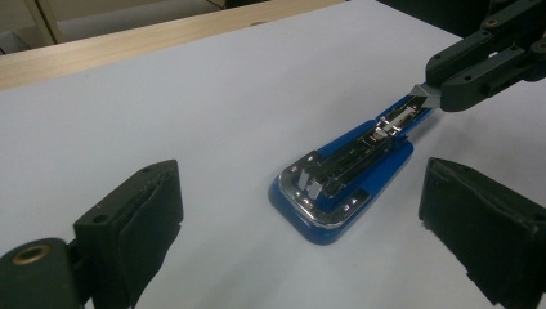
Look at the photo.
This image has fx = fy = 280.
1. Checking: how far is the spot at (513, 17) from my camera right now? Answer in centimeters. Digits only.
15.5
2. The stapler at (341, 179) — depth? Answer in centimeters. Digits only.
18.3
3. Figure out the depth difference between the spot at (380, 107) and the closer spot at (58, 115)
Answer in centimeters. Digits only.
7.3
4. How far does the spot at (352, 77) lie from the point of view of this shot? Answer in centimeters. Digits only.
32.7
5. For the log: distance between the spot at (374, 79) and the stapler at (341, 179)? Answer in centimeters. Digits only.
19.9
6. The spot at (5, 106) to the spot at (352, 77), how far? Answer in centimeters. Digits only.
32.6
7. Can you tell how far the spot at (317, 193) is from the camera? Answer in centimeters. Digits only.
16.3
